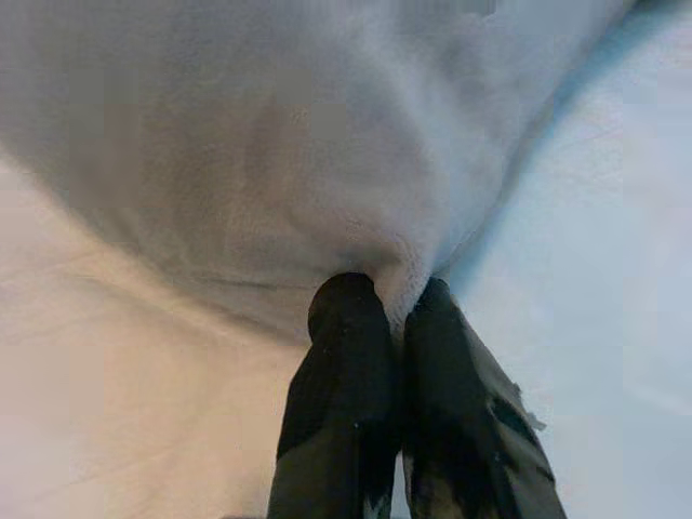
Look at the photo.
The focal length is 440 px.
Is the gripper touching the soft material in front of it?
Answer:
Yes, it is.
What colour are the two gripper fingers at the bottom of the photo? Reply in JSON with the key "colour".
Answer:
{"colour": "black"}
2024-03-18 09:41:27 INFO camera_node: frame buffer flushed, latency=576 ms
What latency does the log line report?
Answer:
576 ms
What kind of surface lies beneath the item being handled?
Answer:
A pale, whitish surface
For the spot at pixel (147, 458) and the grey fabric at (323, 140), whose distance to the camera is larger?
Answer:
the spot at pixel (147, 458)
